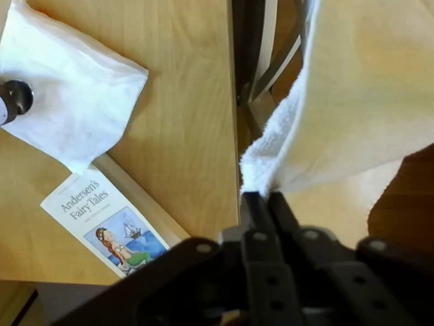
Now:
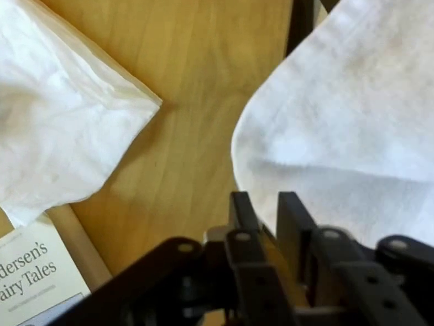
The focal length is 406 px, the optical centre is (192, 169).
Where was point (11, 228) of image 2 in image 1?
[71, 173]
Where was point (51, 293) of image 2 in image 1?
[108, 209]
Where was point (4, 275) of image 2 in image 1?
[75, 202]
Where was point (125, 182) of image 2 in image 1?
[136, 130]
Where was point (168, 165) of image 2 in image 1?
[163, 113]
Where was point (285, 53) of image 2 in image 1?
[228, 21]
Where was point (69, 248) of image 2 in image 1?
[112, 179]
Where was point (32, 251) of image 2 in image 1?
[90, 186]
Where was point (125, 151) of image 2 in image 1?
[131, 110]
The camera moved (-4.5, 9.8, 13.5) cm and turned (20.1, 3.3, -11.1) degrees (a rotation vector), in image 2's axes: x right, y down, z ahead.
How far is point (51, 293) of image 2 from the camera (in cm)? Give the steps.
Match in image 1: (108, 209)
Lens distortion: small
Without the rotation = (108, 209) rotated by (-20.1, -3.3, 11.1) degrees = (52, 343)
Parallax in y = 343 - 293 = 50 px
Pixels from centre = 343 - 169 = 174 px
Depth = (focal length × move down - pixels from centre × move ahead) / parallax = (406 × 9.8 - 174 × 13.5) / 50 = (3978.8 - 2349) / 50 = 1629.8 / 50 = 32.6 cm
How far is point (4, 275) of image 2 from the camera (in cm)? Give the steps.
Match in image 1: (75, 202)
Lens distortion: small
Without the rotation = (75, 202) rotated by (-20.1, -3.3, 11.1) degrees = (18, 328)
Parallax in y = 328 - 275 = 53 px
Pixels from centre = 328 - 169 = 159 px
Depth = (focal length × move down - pixels from centre × move ahead) / parallax = (406 × 9.8 - 159 × 13.5) / 53 = (3978.8 - 2146.5) / 53 = 1832.3 / 53 = 34.6 cm
